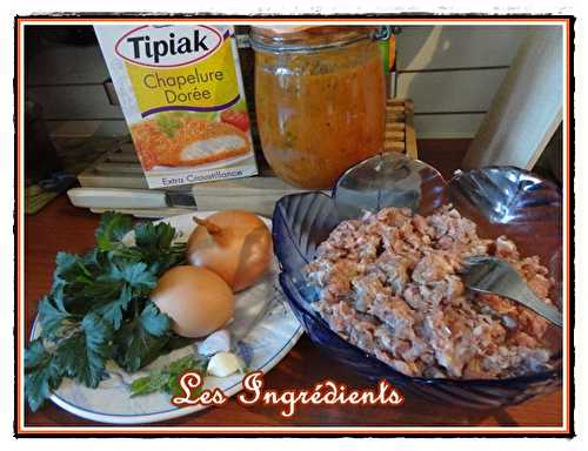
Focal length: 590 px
The distance from the camera to the blue glass bowl at (423, 195) exceeds that to the white plate at (159, 404) by 0.10 m.
The distance from the camera to the glass jar at (319, 101) exceeds that to the ground meat at (427, 297) by 0.08 m.
The distance from the camera to the surface at (452, 150) exceeds that to the surface at (201, 133) by 0.14 m.
The distance from the camera to the tipiak box at (181, 100) exceeds that to the fresh parsley at (102, 309) by 0.07 m.
The ground meat at (427, 297) and the surface at (201, 133) are 0.26 m apart.
From where the picture was taken, the surface at (188, 189) is about 0.58 m away.
The distance from the camera to the surface at (156, 149) comes out to 0.55 m.
